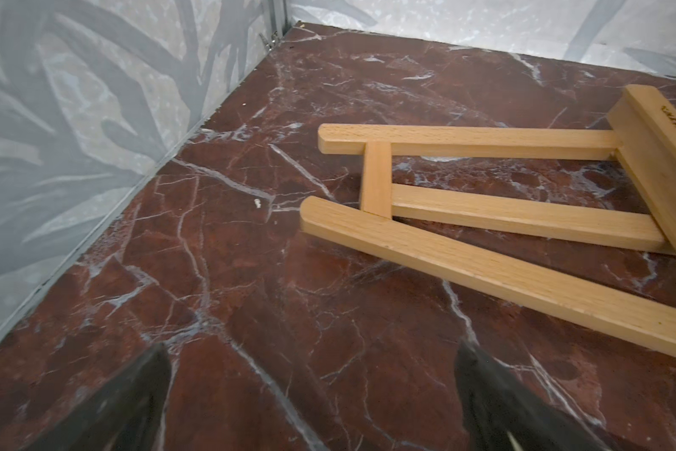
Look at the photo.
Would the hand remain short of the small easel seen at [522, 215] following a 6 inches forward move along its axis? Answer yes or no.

no

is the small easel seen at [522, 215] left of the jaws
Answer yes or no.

no

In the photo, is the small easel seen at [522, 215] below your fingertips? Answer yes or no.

no

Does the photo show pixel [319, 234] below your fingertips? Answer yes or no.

no

